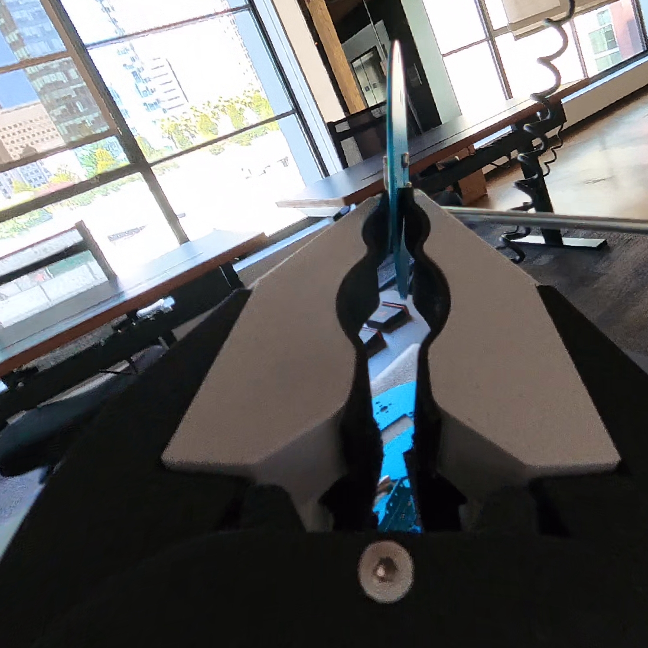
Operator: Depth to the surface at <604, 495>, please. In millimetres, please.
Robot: 60 mm
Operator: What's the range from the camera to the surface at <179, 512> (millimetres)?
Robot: 68 mm
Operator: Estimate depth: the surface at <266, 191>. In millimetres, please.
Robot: 3671 mm
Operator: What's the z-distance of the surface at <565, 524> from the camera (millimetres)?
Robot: 59 mm
